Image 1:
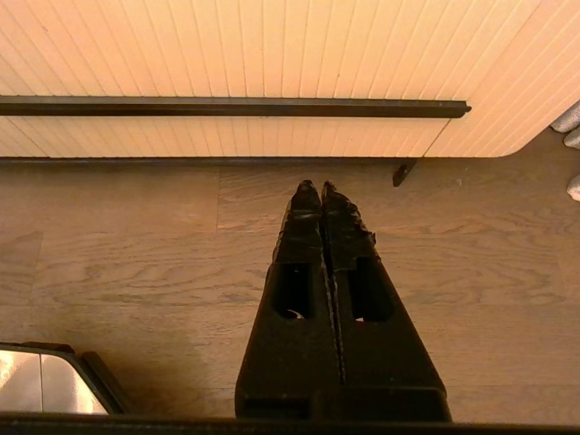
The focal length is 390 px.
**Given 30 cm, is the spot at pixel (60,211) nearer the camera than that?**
no

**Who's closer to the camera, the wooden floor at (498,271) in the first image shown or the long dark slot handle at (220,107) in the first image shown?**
the long dark slot handle

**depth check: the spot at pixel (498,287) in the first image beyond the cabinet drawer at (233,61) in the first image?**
yes

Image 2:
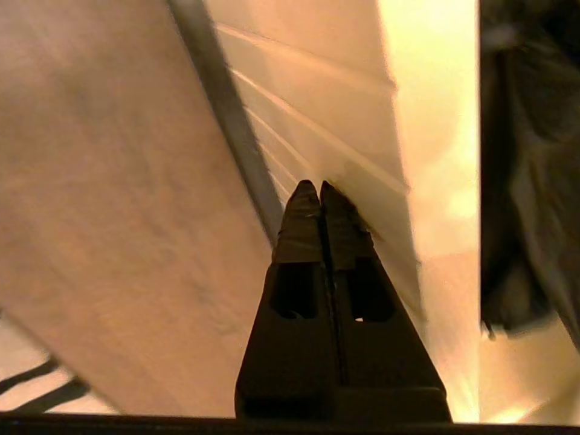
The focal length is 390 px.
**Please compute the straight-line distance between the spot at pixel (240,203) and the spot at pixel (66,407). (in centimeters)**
42.5 cm

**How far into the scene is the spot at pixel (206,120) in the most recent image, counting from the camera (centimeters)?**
53.9 cm

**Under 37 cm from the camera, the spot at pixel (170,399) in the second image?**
no

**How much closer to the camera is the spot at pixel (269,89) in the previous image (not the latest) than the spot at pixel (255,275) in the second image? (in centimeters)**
19.4 cm

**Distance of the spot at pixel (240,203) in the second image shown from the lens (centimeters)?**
61.8 cm

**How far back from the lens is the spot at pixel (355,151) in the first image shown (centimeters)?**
65.2 cm

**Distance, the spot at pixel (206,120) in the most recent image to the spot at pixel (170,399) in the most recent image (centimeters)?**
51.4 cm

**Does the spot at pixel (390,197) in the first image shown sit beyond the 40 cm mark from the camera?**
yes

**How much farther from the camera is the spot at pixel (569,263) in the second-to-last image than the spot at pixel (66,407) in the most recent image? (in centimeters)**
14.0 cm

